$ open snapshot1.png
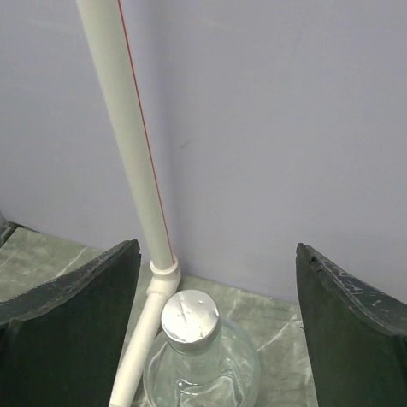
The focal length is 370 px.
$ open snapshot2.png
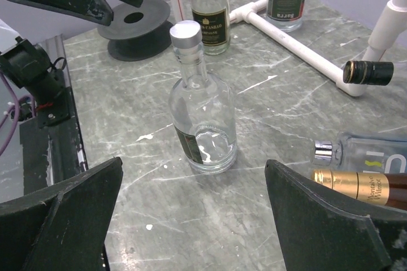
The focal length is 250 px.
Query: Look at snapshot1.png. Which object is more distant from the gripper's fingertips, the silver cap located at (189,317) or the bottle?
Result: The bottle
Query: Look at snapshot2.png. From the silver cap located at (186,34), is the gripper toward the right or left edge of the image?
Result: Right
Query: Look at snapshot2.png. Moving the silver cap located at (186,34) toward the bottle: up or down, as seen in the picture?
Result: Down
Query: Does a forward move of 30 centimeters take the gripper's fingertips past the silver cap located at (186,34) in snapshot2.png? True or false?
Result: True
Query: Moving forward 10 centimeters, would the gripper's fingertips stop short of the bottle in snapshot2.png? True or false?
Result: True
